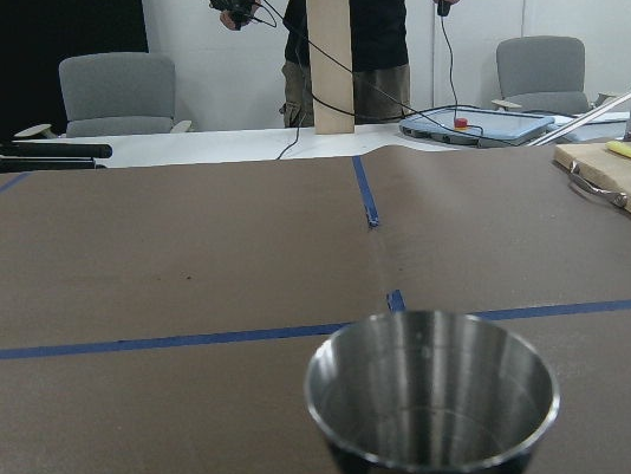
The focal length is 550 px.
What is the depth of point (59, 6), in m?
2.131
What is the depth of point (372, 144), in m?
1.194
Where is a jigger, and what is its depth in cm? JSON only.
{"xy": [434, 403], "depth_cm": 12.9}
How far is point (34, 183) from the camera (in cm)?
63.2
